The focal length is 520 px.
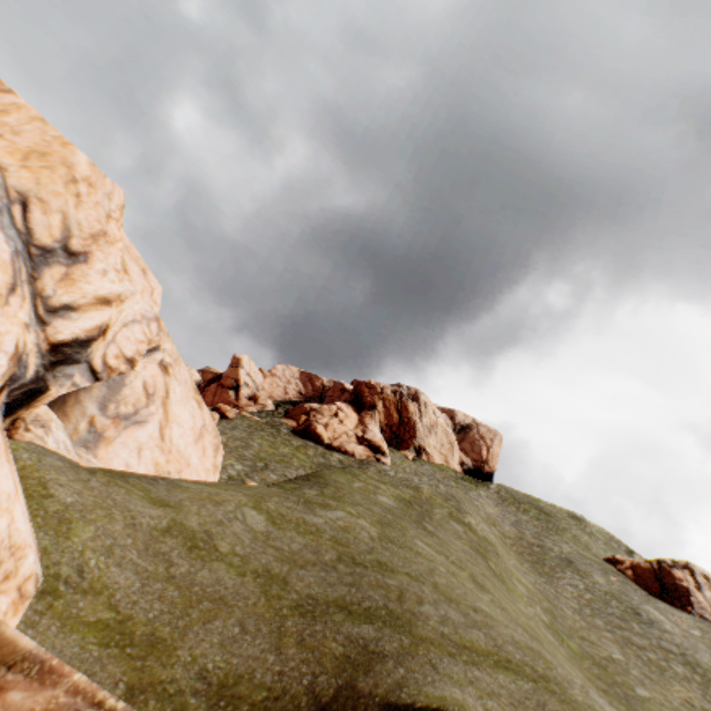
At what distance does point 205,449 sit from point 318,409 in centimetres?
4569

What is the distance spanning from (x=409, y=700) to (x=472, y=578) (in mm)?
12623

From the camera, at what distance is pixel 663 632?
98.6ft

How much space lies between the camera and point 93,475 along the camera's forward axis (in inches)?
511

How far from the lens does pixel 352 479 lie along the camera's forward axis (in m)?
27.7

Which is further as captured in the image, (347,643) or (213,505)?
(213,505)

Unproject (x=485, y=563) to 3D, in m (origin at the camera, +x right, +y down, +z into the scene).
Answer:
(6.26, 10.02, 23.66)

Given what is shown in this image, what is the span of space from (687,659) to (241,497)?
28062 mm

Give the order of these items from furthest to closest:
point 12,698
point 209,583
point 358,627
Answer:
1. point 209,583
2. point 358,627
3. point 12,698

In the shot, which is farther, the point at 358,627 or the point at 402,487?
the point at 402,487

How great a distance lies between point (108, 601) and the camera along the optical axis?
8882mm

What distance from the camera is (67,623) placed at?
8.00 m

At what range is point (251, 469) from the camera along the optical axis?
44796 millimetres

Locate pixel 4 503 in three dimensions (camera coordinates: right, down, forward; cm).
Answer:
(-458, 199, 711)

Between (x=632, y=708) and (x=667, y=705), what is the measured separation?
383 cm

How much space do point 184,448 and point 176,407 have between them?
1.69m

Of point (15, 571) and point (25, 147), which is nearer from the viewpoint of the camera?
point (15, 571)

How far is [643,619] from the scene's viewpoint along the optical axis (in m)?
31.6

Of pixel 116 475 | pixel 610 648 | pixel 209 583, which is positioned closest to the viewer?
pixel 209 583

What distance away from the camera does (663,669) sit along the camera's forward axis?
2417 centimetres

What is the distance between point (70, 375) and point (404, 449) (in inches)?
2387

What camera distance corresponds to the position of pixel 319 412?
224ft

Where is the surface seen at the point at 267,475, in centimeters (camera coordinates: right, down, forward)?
(-732, 1050, 4448)
